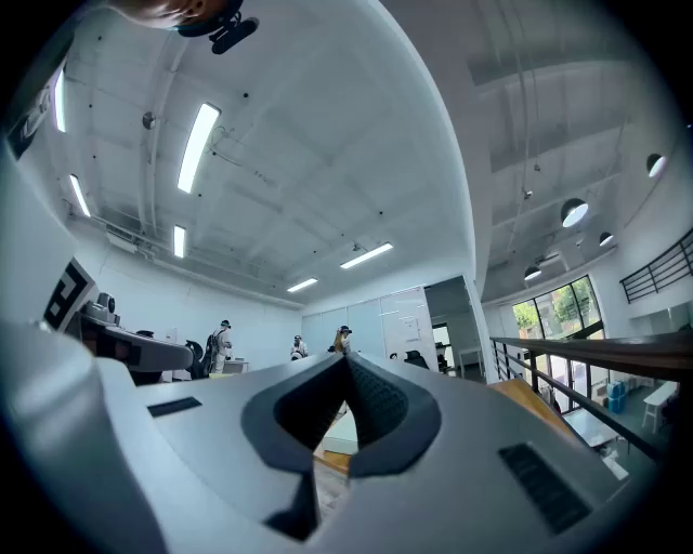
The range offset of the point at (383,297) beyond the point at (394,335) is 0.54 m.
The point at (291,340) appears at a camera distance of 5.31 m.
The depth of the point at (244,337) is 4.20 m.
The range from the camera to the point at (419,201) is 2.97 m.
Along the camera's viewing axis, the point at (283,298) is 5.50 m out.
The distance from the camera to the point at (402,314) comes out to 3.58 m.
